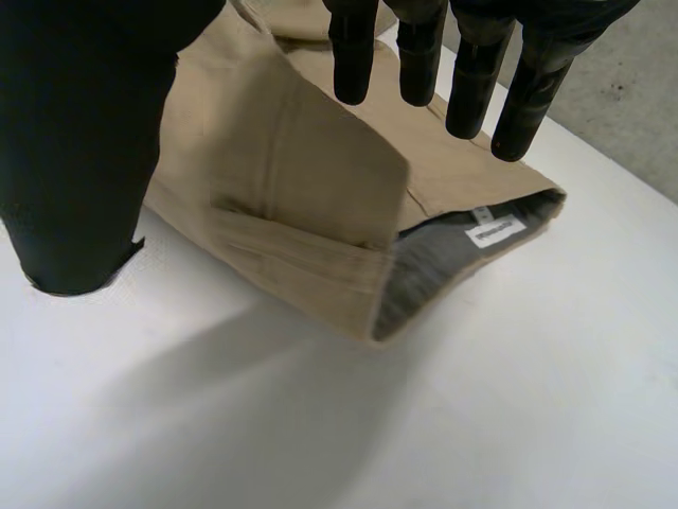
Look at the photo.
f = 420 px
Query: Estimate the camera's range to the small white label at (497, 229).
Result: Its depth is about 31.8 centimetres.
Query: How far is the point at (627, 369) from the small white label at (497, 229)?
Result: approx 12.4 centimetres
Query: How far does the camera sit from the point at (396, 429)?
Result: Depth: 18.6 centimetres.
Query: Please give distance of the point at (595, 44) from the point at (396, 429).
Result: ~60.0 centimetres
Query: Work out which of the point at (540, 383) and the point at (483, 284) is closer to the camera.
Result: The point at (540, 383) is closer.
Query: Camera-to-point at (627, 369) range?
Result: Around 26.5 centimetres.
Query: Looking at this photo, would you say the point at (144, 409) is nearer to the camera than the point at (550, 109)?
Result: yes
